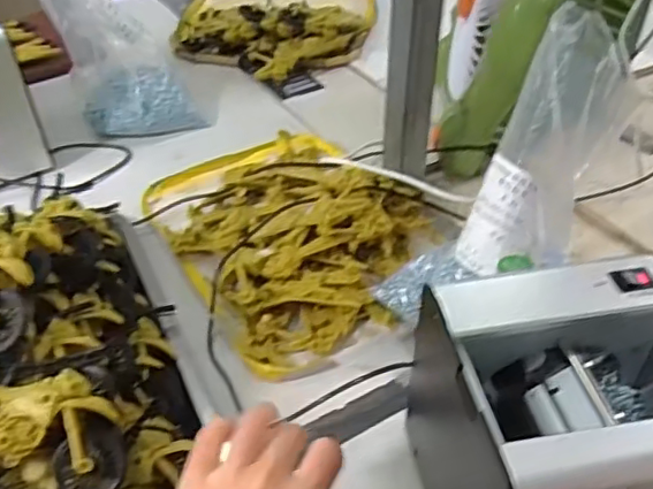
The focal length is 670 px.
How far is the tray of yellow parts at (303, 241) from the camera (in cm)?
57.5
